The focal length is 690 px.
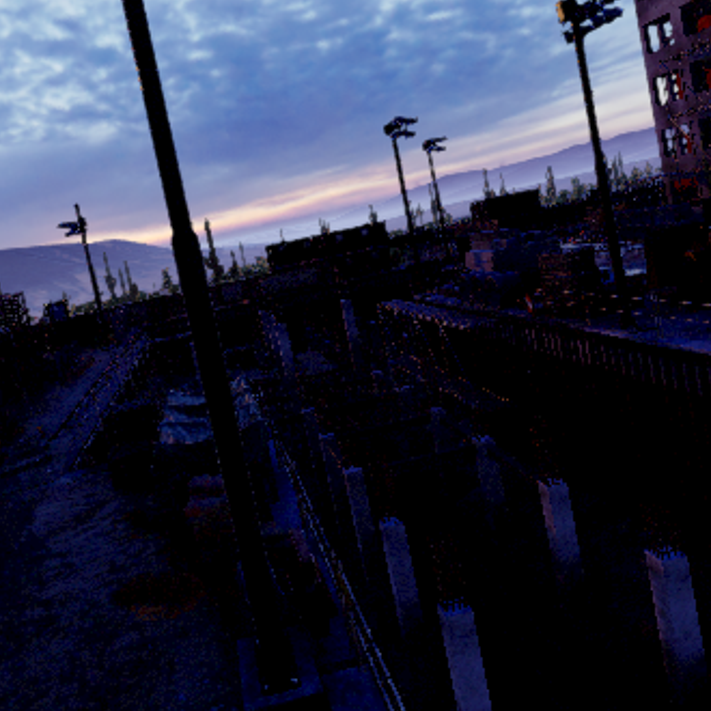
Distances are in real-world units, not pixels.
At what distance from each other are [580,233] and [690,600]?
52.0 meters

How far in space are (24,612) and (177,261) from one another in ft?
25.9

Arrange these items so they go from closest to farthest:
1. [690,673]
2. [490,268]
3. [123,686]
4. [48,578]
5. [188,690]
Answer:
1. [188,690]
2. [123,686]
3. [48,578]
4. [690,673]
5. [490,268]

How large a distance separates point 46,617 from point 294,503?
5.28 m

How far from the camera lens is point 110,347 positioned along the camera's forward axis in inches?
1997

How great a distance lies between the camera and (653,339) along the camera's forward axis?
23.3m

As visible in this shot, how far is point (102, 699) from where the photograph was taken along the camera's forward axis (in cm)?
943

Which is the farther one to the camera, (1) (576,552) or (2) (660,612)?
(1) (576,552)

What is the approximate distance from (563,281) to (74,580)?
22060 mm

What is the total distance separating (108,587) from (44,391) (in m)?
27.5

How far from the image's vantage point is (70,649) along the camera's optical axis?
35.3ft

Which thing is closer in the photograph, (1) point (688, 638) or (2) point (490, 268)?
(1) point (688, 638)

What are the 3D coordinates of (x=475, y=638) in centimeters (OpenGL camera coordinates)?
(242, -604, -1618)

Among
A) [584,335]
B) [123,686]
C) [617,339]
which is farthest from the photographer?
[584,335]

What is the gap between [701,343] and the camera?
71.6 ft

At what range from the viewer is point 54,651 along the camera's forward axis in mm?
10741

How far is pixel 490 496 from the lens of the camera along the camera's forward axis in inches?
1062

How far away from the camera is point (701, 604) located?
20.3 metres

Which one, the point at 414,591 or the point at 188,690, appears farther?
the point at 414,591

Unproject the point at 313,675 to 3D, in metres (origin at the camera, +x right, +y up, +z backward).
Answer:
(-0.60, -3.92, -8.97)

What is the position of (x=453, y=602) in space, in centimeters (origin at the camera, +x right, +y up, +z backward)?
(196, -525, -1601)

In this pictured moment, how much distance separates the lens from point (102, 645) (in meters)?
10.6

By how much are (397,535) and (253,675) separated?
12.0 metres
